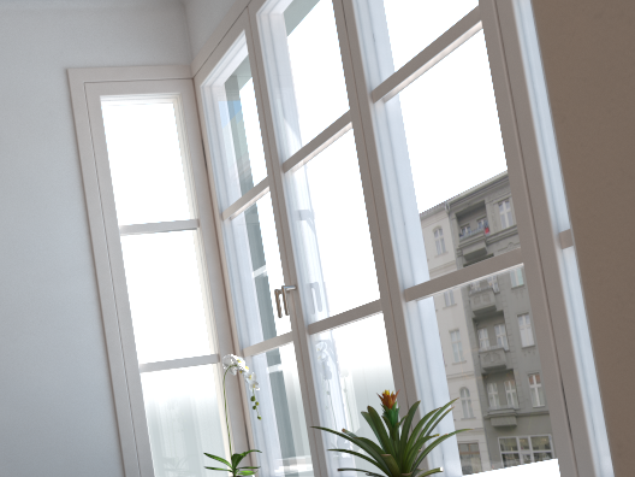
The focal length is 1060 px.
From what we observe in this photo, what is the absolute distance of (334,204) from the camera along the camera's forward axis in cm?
2723

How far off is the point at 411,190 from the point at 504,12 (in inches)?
1276

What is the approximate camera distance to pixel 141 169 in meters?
31.8

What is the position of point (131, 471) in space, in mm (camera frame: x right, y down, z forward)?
(-683, 854, 3826)

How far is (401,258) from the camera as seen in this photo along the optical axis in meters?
19.2

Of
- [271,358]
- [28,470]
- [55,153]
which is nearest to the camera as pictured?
[28,470]

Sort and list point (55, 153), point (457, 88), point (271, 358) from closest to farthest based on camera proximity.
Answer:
point (55, 153) < point (457, 88) < point (271, 358)

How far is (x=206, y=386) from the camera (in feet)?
104

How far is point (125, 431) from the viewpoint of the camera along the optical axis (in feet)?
12.6

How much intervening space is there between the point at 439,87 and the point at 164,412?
12273 mm

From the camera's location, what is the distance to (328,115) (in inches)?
1068

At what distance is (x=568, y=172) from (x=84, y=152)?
3.63 metres

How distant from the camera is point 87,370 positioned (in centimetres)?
386

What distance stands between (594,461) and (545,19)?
1682 mm

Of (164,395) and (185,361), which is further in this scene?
(164,395)

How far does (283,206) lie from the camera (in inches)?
137

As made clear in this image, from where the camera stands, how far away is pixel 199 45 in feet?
13.7

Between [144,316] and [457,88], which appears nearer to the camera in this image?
[457,88]

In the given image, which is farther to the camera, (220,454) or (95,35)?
(220,454)

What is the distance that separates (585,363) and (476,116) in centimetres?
985

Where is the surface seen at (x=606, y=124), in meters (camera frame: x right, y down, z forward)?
(0.13, -0.05, 0.51)

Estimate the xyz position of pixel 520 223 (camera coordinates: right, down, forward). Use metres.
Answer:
(0.42, -0.03, 2.25)

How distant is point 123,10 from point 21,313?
4.14 feet
